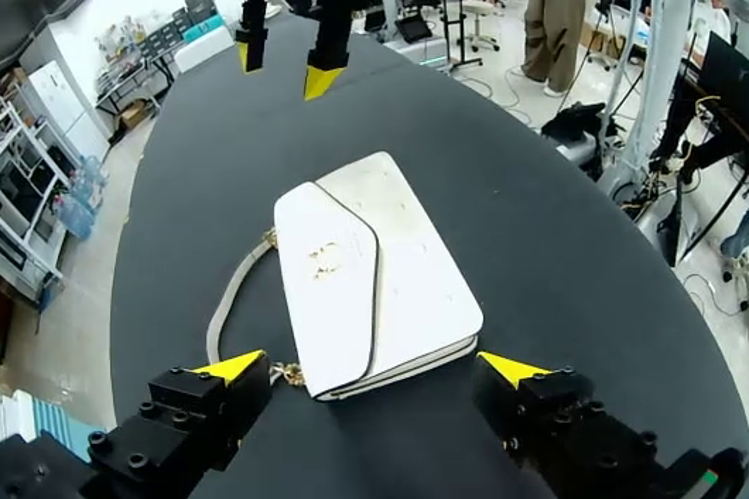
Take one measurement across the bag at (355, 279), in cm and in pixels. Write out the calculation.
Real size ≈ 13.4 cm
Endpoints: (287, 307), (443, 245)
Size in pixels = √((443 − 287)² + (307 − 245)²) = 168 px
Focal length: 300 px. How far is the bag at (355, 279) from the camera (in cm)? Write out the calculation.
Depth = focal length × real size / size in pixels = 300 × 13.4 / 168 = 23.9 cm
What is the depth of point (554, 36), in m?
1.35
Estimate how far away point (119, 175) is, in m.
2.39
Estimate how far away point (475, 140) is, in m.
0.37
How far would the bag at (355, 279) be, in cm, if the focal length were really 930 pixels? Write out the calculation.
Depth = focal length × real size / size in pixels = 930 × 13.4 / 168 = 74.2 cm
